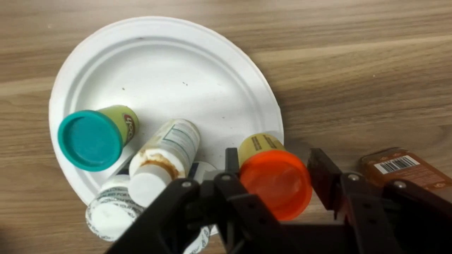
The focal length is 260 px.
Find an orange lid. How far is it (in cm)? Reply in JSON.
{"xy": [275, 178], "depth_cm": 15.8}
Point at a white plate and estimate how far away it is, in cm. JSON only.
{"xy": [154, 64], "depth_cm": 23.4}
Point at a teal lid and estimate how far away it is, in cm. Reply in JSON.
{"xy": [90, 139], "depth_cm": 20.9}
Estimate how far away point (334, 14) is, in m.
0.22
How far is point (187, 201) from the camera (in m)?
0.11
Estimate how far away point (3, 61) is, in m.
0.24
